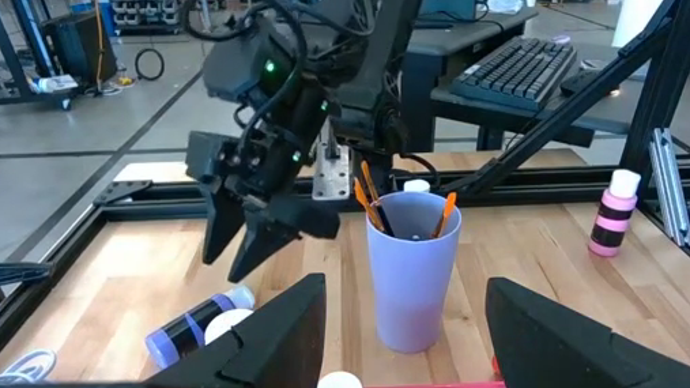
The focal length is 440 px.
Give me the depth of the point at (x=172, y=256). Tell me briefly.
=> The point at (x=172, y=256) sits about 53.0 cm away.
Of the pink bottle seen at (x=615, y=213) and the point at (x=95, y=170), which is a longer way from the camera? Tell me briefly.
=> I think the point at (x=95, y=170).
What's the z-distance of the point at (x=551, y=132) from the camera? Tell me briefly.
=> 55.1 cm or so.
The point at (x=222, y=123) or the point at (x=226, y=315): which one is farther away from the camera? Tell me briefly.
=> The point at (x=222, y=123) sits farther back.
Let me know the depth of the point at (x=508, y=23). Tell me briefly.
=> Roughly 102.8 cm from the viewpoint.
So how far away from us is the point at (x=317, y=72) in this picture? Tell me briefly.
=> It's 41.9 cm away.
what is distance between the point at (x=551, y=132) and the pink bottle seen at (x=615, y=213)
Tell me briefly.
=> Around 13.4 cm, point to point.
